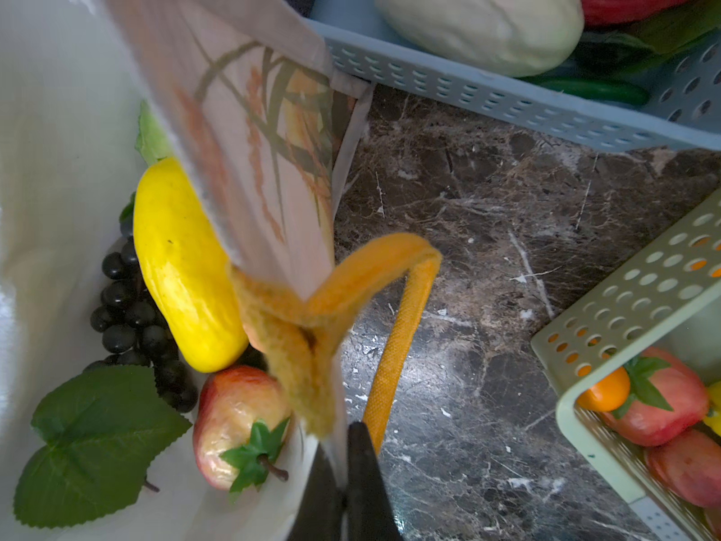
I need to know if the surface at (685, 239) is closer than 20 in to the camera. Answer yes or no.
Yes

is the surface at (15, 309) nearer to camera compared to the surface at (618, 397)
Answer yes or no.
Yes

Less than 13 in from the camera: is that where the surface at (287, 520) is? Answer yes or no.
Yes

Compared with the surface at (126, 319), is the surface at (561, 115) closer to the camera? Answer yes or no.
Yes

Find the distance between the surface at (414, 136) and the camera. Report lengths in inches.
9.2 in

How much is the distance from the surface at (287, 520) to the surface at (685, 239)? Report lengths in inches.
10.5 in

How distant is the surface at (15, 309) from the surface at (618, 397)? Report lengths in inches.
12.2 in

